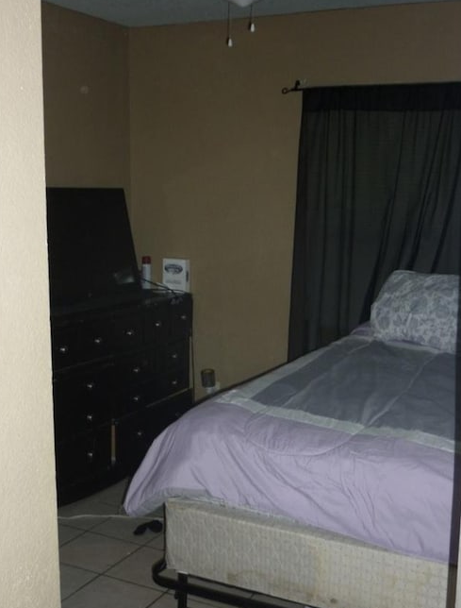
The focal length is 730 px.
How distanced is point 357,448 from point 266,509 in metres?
0.35

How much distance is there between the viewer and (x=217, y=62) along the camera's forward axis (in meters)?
4.34

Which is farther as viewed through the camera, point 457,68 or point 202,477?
point 457,68

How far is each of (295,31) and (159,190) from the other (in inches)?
49.2

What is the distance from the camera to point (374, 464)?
2086 millimetres

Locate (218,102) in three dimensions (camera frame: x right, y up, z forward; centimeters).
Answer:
(-7, 119, 437)

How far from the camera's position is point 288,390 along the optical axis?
269 centimetres

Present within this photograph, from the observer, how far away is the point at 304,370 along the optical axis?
298 centimetres

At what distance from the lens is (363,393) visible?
264 cm

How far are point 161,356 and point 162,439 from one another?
64.8 inches

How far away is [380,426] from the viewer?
2.31 meters

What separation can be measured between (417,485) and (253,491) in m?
0.52

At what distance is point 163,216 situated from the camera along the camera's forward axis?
15.2 ft

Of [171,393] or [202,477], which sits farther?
[171,393]

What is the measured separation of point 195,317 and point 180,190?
797mm

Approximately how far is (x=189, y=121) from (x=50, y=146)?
89 cm

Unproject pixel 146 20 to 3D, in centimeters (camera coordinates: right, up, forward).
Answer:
(-49, 165, 432)

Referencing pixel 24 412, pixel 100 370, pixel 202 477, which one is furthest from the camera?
pixel 100 370

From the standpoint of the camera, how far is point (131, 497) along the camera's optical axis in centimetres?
250

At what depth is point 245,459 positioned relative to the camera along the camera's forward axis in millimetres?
2262

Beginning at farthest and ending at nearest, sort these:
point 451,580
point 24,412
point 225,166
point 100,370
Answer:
1. point 225,166
2. point 100,370
3. point 451,580
4. point 24,412

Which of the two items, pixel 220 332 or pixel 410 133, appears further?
pixel 220 332

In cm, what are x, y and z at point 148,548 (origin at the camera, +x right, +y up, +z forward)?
(-36, -107, 317)
